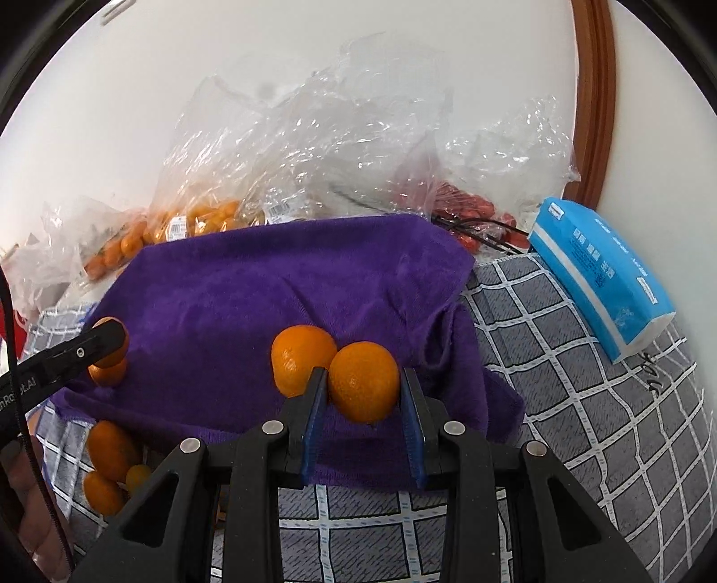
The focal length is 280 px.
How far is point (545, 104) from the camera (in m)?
0.23
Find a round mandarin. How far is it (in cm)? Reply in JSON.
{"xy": [363, 380], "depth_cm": 10.3}
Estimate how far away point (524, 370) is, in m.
0.16
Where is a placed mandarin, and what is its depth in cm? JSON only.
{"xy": [301, 358], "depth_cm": 13.6}
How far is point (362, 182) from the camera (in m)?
0.25
